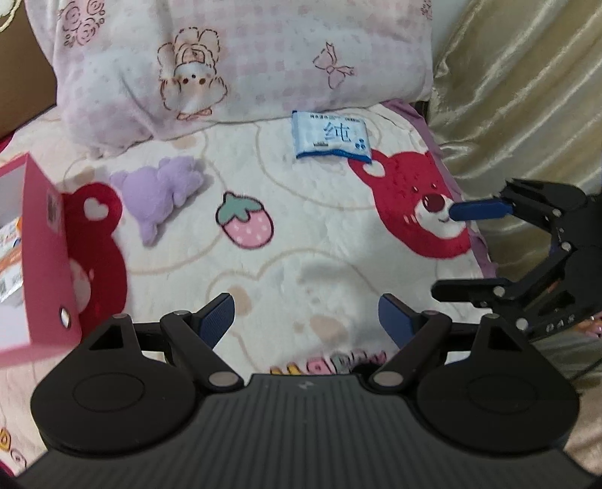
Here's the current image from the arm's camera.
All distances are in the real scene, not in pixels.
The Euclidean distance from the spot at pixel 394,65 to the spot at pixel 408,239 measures 12 inches.
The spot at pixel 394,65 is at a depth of 16 inches.
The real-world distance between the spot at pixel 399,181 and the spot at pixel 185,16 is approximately 16 inches.
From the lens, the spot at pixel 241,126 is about 15 inches away.
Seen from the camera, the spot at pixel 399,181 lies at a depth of 17 inches.
